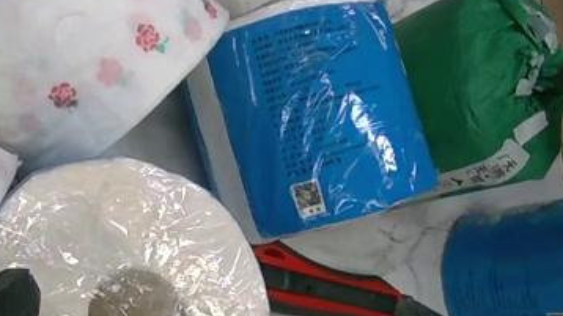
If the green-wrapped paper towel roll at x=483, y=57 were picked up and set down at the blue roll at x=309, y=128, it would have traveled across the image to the left.
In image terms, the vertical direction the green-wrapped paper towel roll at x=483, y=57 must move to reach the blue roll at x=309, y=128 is down.
